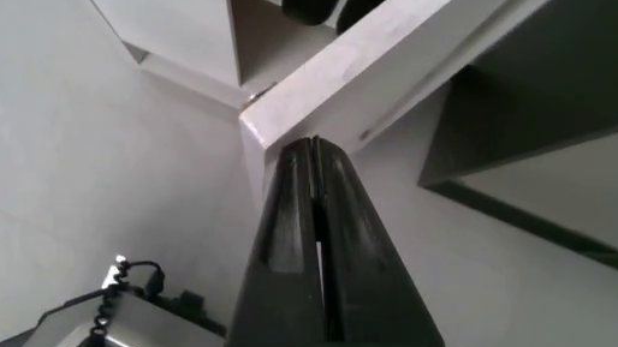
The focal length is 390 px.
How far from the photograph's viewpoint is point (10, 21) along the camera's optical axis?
859 mm

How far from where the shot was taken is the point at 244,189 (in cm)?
87.8

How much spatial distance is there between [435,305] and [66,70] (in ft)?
3.189

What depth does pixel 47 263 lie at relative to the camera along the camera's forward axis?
2.816ft

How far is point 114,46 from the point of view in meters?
0.874

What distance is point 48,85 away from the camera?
844 millimetres

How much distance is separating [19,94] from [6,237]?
32.8 centimetres

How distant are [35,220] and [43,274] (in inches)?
4.92

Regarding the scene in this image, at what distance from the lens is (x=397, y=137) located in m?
0.918

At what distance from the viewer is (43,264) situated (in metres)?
0.857

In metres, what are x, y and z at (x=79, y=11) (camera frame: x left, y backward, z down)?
(0.531, -0.874, -0.376)

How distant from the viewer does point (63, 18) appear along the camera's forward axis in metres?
0.869

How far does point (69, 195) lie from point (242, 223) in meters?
0.405

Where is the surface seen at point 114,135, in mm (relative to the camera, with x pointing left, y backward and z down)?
(432, -846, -86)

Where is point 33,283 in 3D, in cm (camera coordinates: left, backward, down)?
(62.7, -85.2, 25.1)

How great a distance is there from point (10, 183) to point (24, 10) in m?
0.402

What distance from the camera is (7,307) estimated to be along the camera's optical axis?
844 mm
